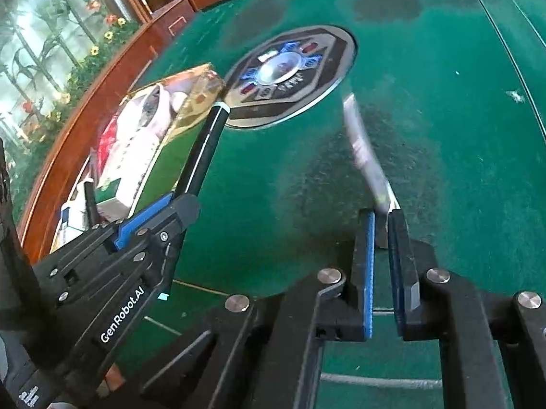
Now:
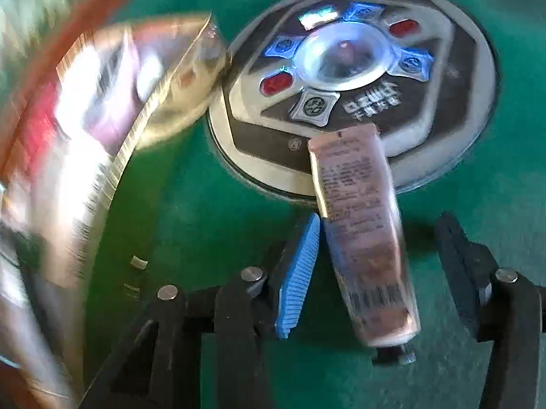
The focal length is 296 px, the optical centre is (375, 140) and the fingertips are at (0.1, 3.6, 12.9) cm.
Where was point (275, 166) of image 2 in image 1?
[248, 119]
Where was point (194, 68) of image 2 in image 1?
[203, 93]
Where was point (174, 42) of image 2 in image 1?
[191, 82]
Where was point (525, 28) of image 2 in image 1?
[379, 25]
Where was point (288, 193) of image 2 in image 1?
[254, 126]
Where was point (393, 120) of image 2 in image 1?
[300, 86]
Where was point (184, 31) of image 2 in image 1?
[195, 76]
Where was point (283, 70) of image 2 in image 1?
[250, 83]
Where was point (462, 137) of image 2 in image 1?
[331, 84]
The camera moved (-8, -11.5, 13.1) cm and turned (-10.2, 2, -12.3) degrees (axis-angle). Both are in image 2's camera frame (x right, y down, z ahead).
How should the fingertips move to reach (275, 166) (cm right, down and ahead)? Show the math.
Same point in image 1: (248, 119)
Lens distortion: small
With the camera's turn undone = (248, 119) rotated by (10.2, -2, 12.3) degrees = (244, 35)
Parallax in y = 35 − 166 = -131 px
Pixels from centre = 35 − 140 = -105 px
Depth = (focal length × move down − pixels from centre × move ahead) ÷ parallax = (296 × (-11.5) − (-105) × 13.1) ÷ (-131) = (-3404 − (-1375.5)) ÷ (-131) = -2028.5 ÷ (-131) = 15.5 cm
Right of the camera ≈ -5.5 cm
Down from the camera ≈ 1.4 cm
From the fingertips = (right, down, depth) − fingertips = (-5.5, 1.4, 15.5) − (0.1, 3.6, 12.9) = (-5.6, -2.2, 2.6) cm
Between the fingers? no
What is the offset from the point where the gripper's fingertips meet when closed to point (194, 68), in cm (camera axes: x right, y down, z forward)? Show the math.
Same point in image 1: (203, 93)
Lens distortion: too large to triangulate
Depth by eye ≈ 15.6 cm
Right of the camera ≈ -11.3 cm
Down from the camera ≈ -4.5 cm
From the fingertips = (right, down, depth) − fingertips = (-11.3, -4.5, 15.6) − (0.1, 3.6, 12.9) = (-11.4, -8.1, 2.7) cm
Between the fingers? no
